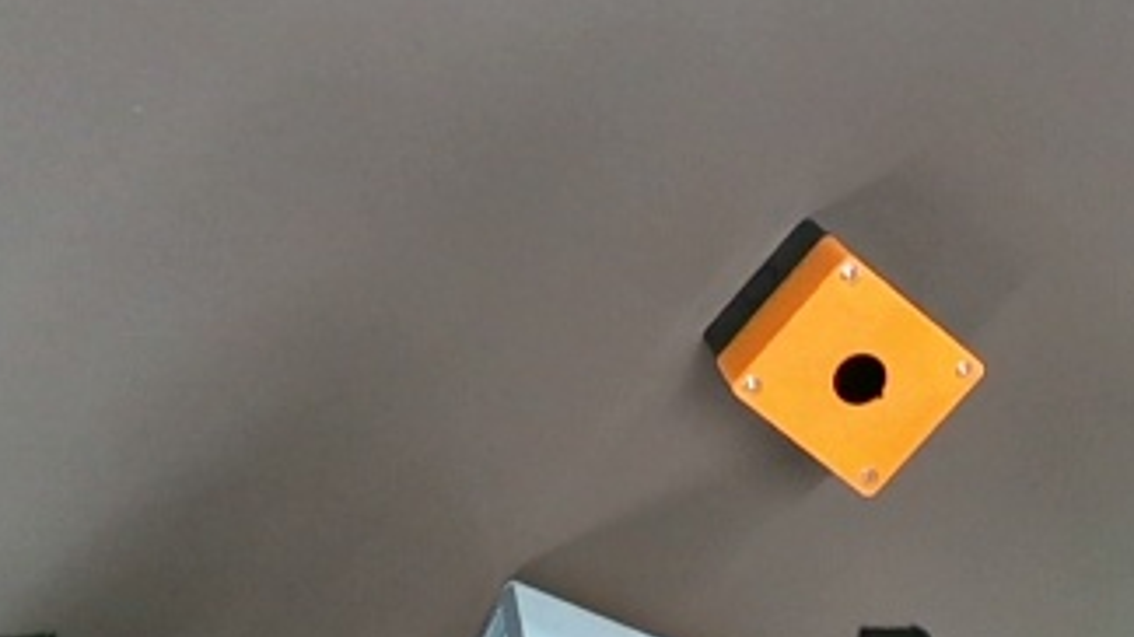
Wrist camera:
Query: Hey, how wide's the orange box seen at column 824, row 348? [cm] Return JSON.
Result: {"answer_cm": 9.8}
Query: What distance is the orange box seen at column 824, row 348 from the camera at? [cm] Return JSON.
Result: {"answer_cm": 53.0}
